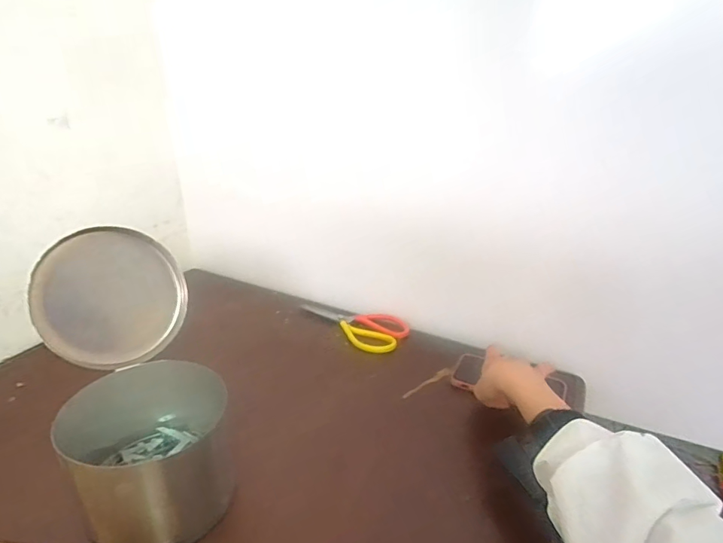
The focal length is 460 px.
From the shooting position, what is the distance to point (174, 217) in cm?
95.6

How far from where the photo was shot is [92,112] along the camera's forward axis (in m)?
0.762

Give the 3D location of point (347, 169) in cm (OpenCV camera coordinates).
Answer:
(-2.7, -18.4, 84.8)

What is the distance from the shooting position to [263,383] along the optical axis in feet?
2.186

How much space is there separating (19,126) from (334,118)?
1.573 ft

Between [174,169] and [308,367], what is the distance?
0.504m

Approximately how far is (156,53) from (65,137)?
0.217m

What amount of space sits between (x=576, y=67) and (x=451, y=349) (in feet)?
1.477

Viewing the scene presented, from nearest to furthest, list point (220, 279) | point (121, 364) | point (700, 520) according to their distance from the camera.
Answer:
point (700, 520) < point (121, 364) < point (220, 279)

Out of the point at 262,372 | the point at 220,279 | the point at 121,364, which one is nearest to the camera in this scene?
the point at 121,364

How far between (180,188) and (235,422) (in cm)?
54.1

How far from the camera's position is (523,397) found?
0.524 metres

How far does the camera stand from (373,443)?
0.579 meters

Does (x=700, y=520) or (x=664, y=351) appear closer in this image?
(x=700, y=520)

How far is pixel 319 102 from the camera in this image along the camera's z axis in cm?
81.6

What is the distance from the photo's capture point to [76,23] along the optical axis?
2.321ft

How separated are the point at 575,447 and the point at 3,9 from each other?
874mm

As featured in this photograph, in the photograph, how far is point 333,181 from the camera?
867mm

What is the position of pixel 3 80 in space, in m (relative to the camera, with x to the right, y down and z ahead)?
(-0.501, -0.265, 0.648)

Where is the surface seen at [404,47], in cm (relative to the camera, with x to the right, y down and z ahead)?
(6.8, -35.9, 76.4)

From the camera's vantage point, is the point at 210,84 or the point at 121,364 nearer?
the point at 121,364

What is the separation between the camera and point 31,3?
654 millimetres
